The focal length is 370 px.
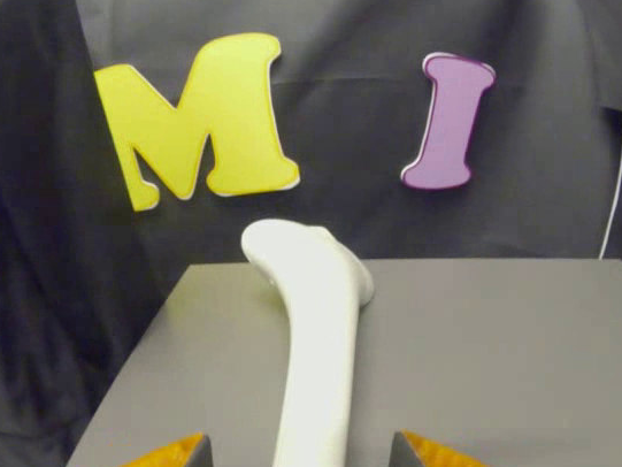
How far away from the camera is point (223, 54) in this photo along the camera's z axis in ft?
1.719

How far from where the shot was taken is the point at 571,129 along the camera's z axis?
0.590m

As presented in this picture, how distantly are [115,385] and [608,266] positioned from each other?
501mm

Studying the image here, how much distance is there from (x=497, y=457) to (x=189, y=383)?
18.6cm

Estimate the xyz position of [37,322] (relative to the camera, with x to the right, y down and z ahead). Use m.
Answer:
(-0.176, 0.056, 0.182)

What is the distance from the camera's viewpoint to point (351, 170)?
25.83 inches

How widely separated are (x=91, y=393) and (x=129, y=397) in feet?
0.157

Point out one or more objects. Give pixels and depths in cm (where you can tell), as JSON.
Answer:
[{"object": "white garment steamer", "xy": [309, 393]}, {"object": "grey table", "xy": [551, 372], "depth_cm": 18.9}]

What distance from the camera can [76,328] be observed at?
211mm

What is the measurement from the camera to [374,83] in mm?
584

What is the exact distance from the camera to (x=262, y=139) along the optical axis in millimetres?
591

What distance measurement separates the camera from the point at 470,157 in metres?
0.664

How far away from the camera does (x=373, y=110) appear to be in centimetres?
60.8

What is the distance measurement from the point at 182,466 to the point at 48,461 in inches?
8.72

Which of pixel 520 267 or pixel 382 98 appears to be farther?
pixel 382 98

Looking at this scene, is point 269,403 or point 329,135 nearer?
point 269,403

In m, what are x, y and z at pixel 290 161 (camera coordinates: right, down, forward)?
(-0.034, -0.141, 0.620)

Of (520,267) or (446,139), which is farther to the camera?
(446,139)
